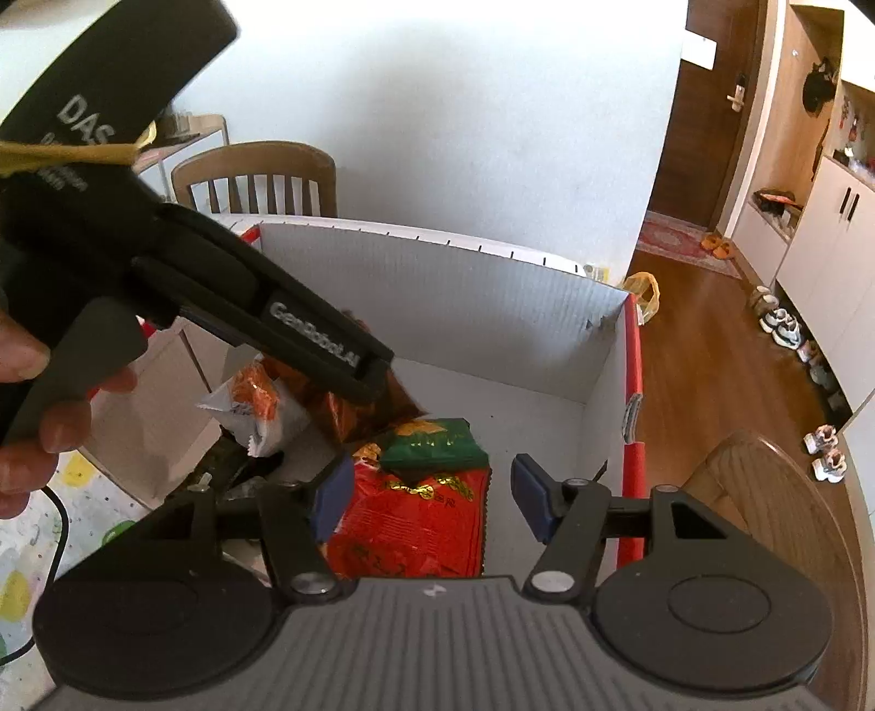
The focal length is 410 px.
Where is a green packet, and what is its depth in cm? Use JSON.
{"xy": [424, 445], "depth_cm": 20.1}
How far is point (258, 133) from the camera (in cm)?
102.0
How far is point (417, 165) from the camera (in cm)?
103.0
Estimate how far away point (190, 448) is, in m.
0.26
